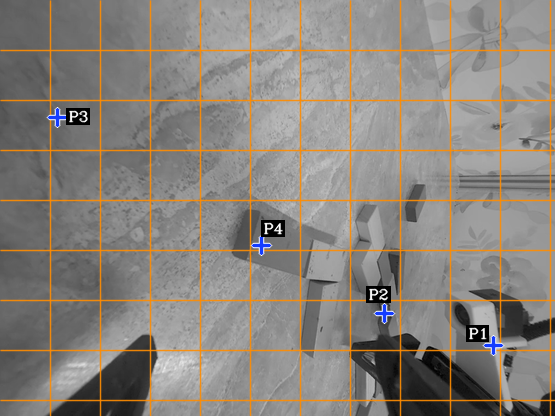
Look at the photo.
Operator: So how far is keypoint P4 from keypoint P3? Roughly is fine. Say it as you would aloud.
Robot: eleven centimetres
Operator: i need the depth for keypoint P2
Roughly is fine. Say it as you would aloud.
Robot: thirty-five centimetres
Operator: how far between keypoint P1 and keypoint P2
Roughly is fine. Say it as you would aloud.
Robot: fifteen centimetres
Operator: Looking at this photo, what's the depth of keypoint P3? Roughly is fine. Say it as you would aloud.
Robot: eight centimetres
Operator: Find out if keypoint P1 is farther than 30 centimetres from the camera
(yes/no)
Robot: no
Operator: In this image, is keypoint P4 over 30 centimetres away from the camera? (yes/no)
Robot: no
